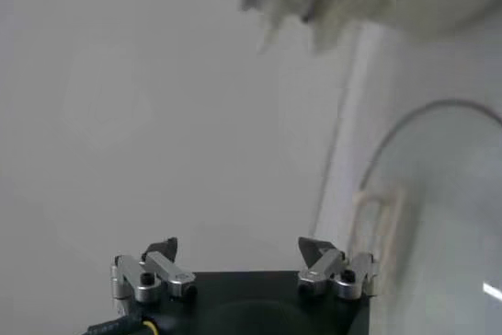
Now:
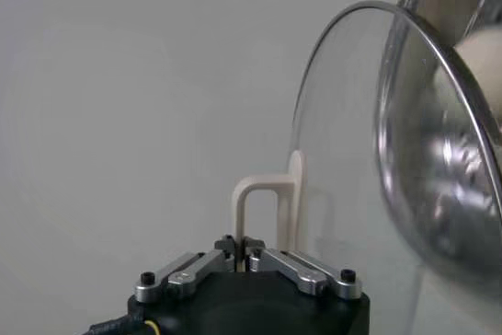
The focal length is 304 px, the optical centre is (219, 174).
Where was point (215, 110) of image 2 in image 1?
[152, 13]
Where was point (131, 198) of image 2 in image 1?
[78, 87]
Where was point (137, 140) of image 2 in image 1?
[86, 36]
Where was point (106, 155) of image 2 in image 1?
[59, 48]
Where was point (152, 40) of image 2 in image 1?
out of view
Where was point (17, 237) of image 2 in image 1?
out of view
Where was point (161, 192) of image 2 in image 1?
[103, 83]
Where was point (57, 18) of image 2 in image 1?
out of view
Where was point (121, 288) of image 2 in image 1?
[65, 169]
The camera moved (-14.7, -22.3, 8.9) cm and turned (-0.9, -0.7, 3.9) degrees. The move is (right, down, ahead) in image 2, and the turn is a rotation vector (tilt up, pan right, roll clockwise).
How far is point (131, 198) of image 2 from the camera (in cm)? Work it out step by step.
Match in image 1: (78, 87)
Lens distortion: small
Corrected for the turn = (78, 87) rotated by (0.9, 0.7, -3.9) degrees = (76, 92)
Parallax in y = 92 - 198 = -106 px
Pixels from centre = 92 - 174 = -82 px
Depth = (focal length × move down - pixels from centre × move ahead) / parallax = (304 × (-22.3) - (-82) × 8.9) / (-106) = (-6779.2 - (-729.8)) / (-106) = -6049.4 / (-106) = 57.1 cm
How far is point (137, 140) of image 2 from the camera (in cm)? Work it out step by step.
Match in image 1: (86, 36)
Lens distortion: small
Corrected for the turn = (86, 36) rotated by (0.9, 0.7, -3.9) degrees = (80, 40)
Parallax in y = 40 - 140 = -100 px
Pixels from centre = 40 - 174 = -134 px
Depth = (focal length × move down - pixels from centre × move ahead) / parallax = (304 × (-22.3) - (-134) × 8.9) / (-100) = (-6779.2 - (-1192.6)) / (-100) = -5586.6 / (-100) = 55.9 cm
